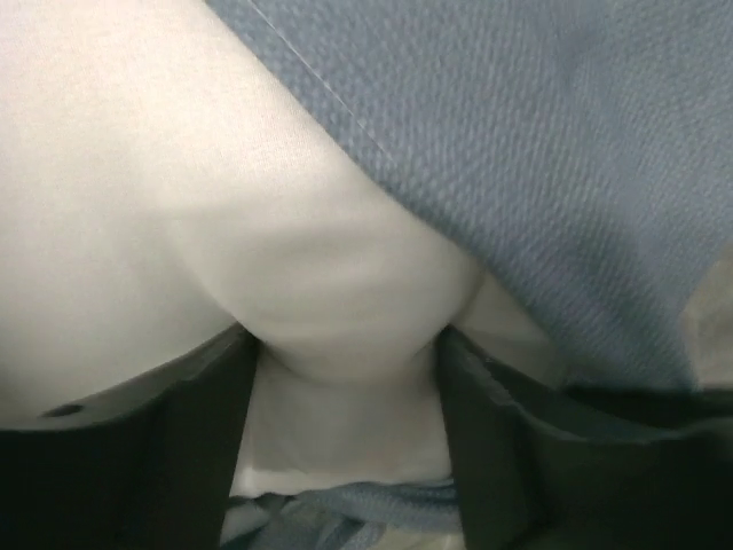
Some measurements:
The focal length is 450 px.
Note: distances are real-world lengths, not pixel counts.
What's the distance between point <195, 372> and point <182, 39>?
7.3 cm.
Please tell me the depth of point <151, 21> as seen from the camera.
9.6 cm.
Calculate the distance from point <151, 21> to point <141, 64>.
0.9 cm.
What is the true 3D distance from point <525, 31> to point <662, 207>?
5.9 cm.
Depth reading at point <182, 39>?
9.6 cm.
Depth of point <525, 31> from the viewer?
9.7 cm.
